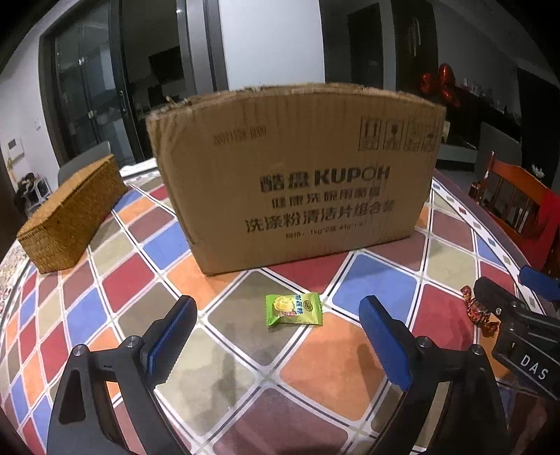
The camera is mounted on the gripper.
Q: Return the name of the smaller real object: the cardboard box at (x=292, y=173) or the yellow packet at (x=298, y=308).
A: yellow packet
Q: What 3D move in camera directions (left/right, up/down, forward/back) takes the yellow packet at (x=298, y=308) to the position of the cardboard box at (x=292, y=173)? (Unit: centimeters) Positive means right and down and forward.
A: (-1, -10, -1)
